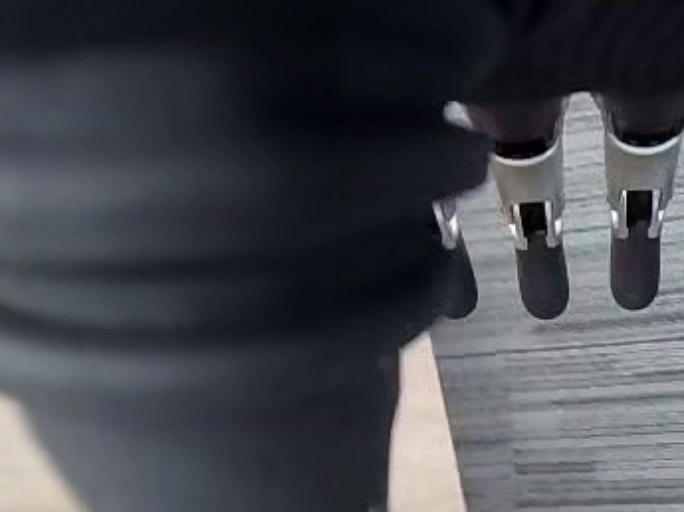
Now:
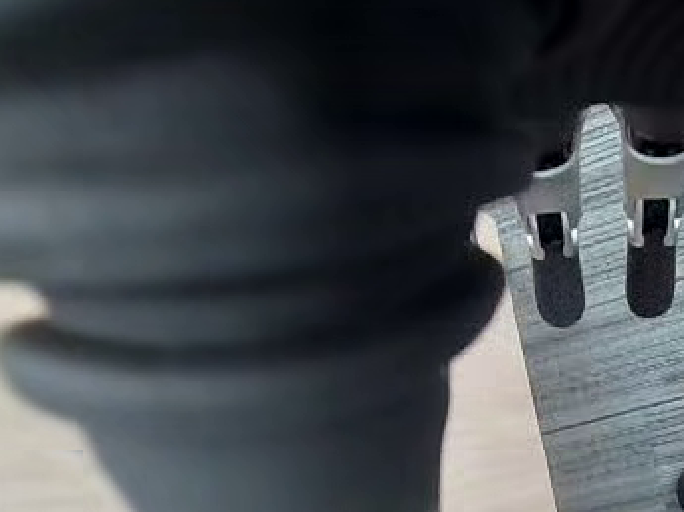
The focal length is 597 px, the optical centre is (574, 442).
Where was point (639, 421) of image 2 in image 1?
[501, 367]
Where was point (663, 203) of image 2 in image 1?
on the gripper
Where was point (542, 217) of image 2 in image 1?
on the gripper
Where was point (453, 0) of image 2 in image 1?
on the gripper
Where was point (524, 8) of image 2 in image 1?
on the gripper
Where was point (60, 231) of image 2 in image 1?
on the gripper
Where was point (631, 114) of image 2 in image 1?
on the gripper
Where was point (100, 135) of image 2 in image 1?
on the gripper
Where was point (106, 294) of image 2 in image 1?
on the gripper
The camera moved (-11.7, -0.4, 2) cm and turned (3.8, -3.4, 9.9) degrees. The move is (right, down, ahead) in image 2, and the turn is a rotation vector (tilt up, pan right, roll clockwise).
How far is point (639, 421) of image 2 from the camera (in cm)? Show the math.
Match in image 1: (501, 367)
Lens distortion: small
Without the rotation = (501, 367) rotated by (-3.8, 3.4, -9.9) degrees = (529, 418)
Parallax in x = 529 − 639 = -110 px
Pixels from centre = 529 − 574 = -45 px
Depth = (focal length × move right − pixels from centre × move ahead) / parallax = (597 × (-11.7) − (-45) × 2) / (-110) = (-6984.9 − (-90)) / (-110) = -6894.9 / (-110) = 62.7 cm
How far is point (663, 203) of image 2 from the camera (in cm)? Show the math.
Match in image 1: it moves with the camera, so can't triangulate
Estimated depth ≈ 15.8 cm
